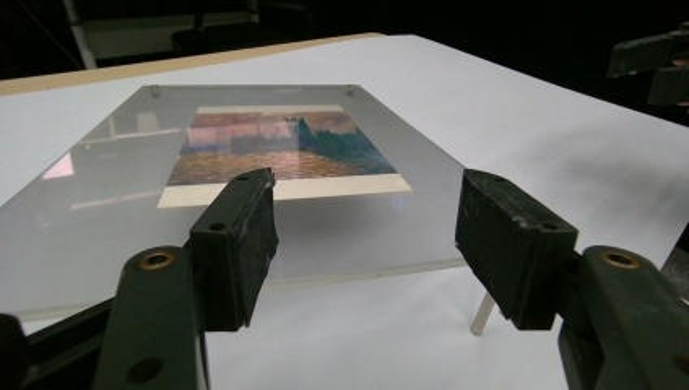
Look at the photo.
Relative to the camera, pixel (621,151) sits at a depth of 0.386 meters.
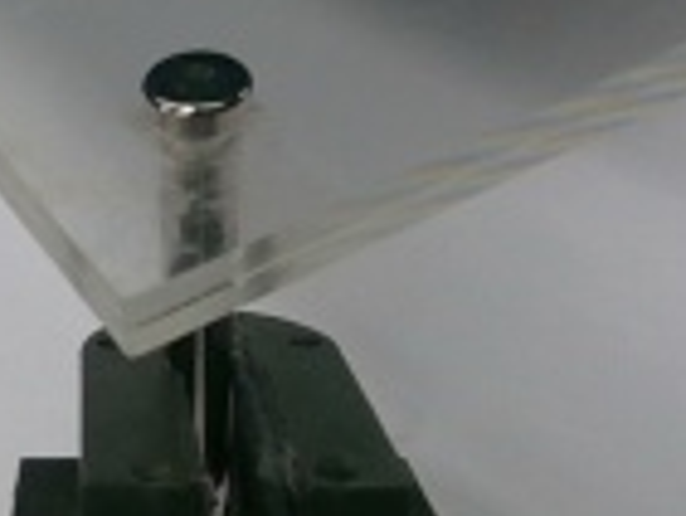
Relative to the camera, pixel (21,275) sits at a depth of 0.165 meters.
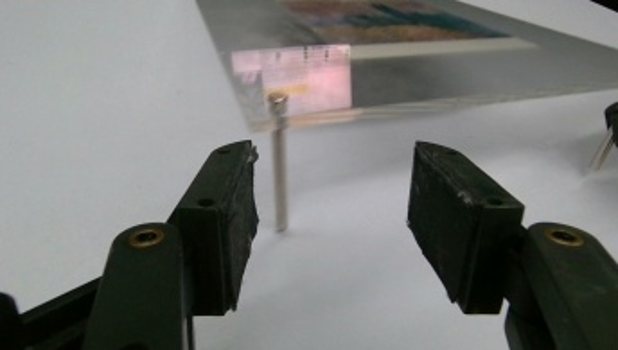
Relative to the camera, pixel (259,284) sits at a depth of 0.170 meters.
